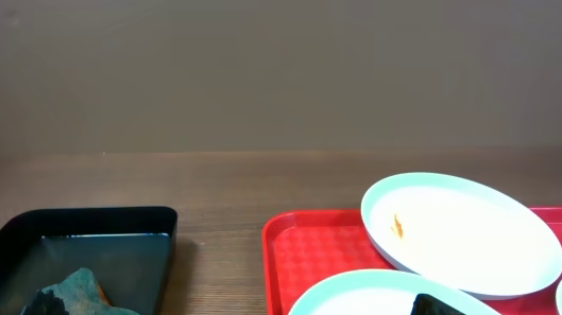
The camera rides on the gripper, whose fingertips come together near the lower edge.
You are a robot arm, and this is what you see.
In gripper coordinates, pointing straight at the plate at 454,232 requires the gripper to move down.
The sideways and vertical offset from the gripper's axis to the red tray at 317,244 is 9cm right and 15cm down.
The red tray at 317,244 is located 30cm from the end effector's fingertips.
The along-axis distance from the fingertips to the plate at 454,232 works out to 25cm.
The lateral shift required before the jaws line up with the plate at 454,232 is 24cm right.
